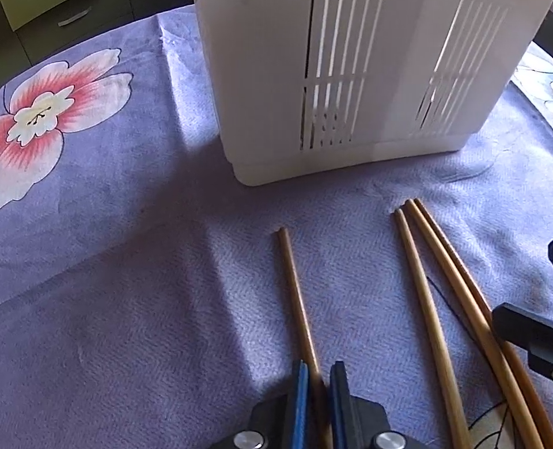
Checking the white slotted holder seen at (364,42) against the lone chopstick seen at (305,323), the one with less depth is the white slotted holder.
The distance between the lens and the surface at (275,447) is 7.3 cm.
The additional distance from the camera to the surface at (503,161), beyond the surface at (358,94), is 5.0 cm.
